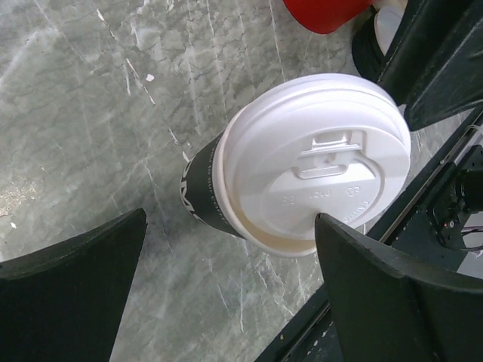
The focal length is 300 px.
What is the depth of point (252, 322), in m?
0.27
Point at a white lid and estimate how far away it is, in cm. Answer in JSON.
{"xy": [321, 143], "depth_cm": 12.0}
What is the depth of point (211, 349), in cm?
24.4
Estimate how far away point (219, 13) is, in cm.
27.6
